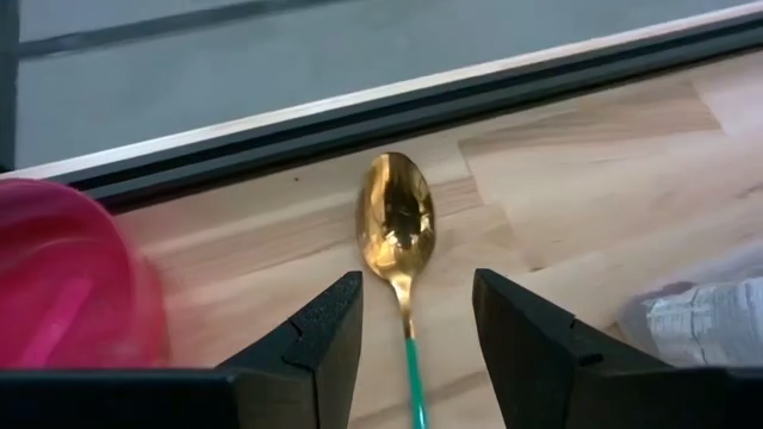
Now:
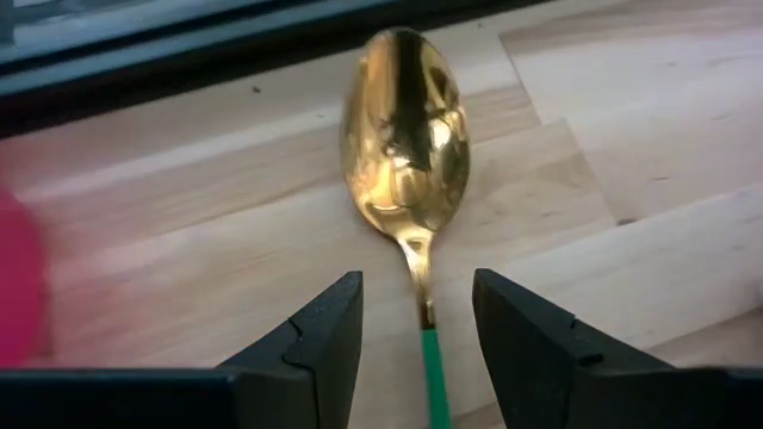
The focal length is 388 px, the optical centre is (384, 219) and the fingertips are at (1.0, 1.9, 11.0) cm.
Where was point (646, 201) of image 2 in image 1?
[549, 256]
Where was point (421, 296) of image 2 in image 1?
[406, 317]
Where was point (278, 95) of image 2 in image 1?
[311, 183]
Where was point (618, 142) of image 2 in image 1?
[532, 216]
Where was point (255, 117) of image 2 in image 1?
[297, 198]
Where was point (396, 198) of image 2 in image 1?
[390, 257]
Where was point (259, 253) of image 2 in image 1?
[302, 290]
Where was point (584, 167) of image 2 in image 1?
[510, 233]
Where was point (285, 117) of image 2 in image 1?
[316, 198]
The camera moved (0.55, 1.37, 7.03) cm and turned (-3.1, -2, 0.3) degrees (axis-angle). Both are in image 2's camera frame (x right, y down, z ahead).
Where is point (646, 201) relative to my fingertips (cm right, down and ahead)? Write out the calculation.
Match in image 1: (549, 256)
Lens distortion: small
Corrected for the turn = (549, 256) rotated by (3.1, 2, -0.3) degrees = (565, 234)
Shift in x = 565 - 646 = -81 px
Pixels from centre = 565 - 384 = 181 px
Depth = (focal length × move right - pixels from centre × move ahead) / shift = (388 × 0.55 - 181 × 7.03) / (-81) = (213.4 - 1272.43) / (-81) = -1059.03 / (-81) = 13.1 cm
Right of the camera ≈ 9.0 cm
Down from the camera ≈ -0.6 cm
From the fingertips = (right, down, depth) - fingertips = (9.0, -0.6, 13.1) - (1.0, 1.9, 11.0) = (8.0, -2.5, 2.1) cm
Between the fingers? no
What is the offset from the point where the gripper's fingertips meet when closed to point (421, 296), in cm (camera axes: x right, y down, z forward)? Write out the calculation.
Match in image 1: (406, 317)
Lens distortion: small
Corrected for the turn = (406, 317) rotated by (3.1, 2, -0.3) degrees = (420, 295)
Shift in x = 420 - 421 = -1 px, too small to triangulate
Depth ≈ 11.3 cm
Right of the camera = (x - centre x) × depth / focal length = (421 - 384) × 11.3 / 388 = 1.1 cm
Down from the camera = (y - centre y) × depth / focal length = (296 - 219) × 11.3 / 388 = 2.2 cm
From the fingertips = (right, down, depth) - fingertips = (1.1, 2.2, 11.3) - (1.0, 1.9, 11.0) = (0.1, 0.3, 0.3) cm
Between the fingers? yes
